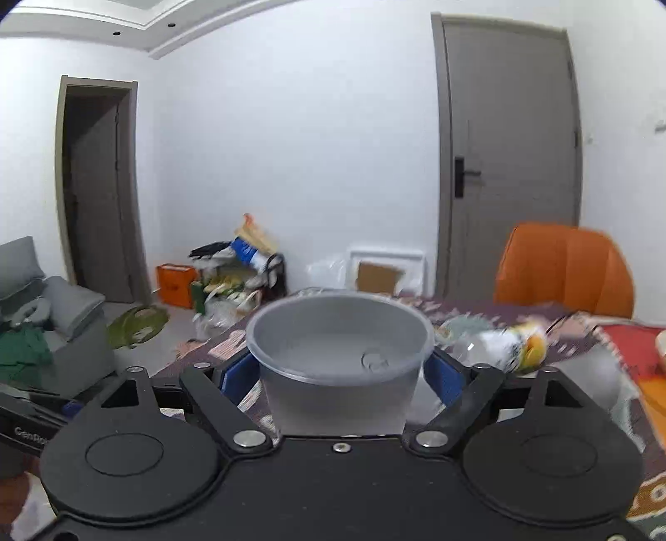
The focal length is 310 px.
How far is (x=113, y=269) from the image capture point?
7.794 ft

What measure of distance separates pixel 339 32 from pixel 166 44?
62.75 inches

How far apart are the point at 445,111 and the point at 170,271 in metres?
2.316

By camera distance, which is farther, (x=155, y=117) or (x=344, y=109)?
(x=155, y=117)

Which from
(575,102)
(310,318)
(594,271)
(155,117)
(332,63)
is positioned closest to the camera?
(310,318)

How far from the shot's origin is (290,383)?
0.101 metres

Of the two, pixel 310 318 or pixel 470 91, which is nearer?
pixel 310 318

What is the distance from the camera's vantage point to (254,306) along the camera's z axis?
1.818 metres

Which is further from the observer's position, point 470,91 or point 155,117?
point 155,117

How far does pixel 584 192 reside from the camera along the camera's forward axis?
1.313m

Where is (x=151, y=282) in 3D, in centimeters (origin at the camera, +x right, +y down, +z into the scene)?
(-171.8, 7.0, 243.7)

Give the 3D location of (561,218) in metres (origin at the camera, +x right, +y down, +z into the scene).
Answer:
(1.279, -0.328, 1.455)

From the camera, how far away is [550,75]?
4.000ft

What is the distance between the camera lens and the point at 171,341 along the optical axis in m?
1.852

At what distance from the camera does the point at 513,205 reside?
1.539 m

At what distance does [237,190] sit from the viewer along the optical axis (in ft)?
6.751

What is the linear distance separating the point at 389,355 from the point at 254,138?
211.1cm

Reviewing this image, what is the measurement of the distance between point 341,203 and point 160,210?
164.6 cm

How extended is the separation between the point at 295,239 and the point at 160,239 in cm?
136.8

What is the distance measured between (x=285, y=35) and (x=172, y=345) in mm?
2239

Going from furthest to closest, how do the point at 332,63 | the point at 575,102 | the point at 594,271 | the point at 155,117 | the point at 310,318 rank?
the point at 155,117
the point at 332,63
the point at 575,102
the point at 594,271
the point at 310,318

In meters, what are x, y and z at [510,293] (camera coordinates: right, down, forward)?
(0.446, 0.049, 0.732)

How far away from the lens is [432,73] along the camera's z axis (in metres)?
1.469
